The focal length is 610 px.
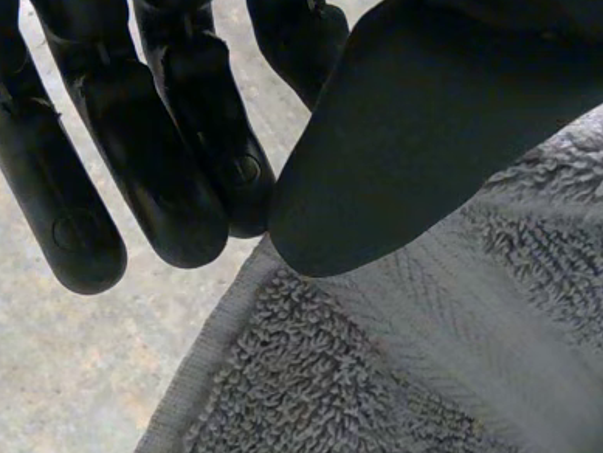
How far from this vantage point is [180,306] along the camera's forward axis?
65.5cm

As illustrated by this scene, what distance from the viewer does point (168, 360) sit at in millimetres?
644

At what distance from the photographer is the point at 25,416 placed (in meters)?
0.605

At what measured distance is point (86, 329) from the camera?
0.631m

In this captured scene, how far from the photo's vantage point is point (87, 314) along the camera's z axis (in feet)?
2.079

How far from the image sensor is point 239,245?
67.5 centimetres

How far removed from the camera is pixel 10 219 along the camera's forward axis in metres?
0.633

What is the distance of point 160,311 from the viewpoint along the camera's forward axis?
25.58 inches

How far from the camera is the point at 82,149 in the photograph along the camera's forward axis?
0.659m
